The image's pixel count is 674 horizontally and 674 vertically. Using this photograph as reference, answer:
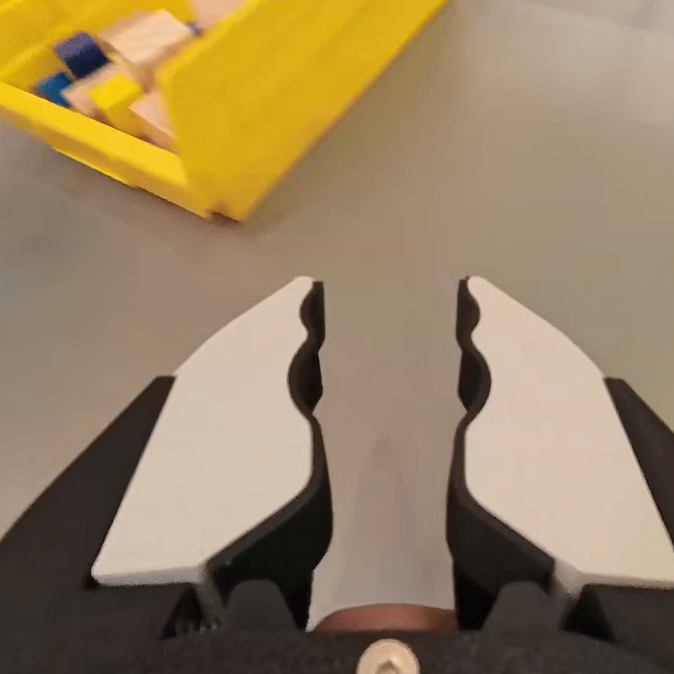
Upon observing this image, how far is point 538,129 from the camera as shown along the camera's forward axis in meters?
0.29

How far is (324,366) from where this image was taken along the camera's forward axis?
25.1cm

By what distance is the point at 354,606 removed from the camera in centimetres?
19.6

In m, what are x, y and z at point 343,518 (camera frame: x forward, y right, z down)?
(0.214, 0.005, 0.075)

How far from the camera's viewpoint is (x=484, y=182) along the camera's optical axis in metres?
0.28

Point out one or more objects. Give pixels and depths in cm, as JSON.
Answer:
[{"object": "cubes", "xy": [143, 44], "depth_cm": 30.7}]

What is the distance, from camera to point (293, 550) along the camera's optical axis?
0.07 meters

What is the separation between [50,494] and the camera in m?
0.08

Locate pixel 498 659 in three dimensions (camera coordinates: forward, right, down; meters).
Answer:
(0.050, 0.016, 0.032)

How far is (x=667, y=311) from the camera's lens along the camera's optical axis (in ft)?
0.72

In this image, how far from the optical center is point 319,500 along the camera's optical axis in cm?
7.5
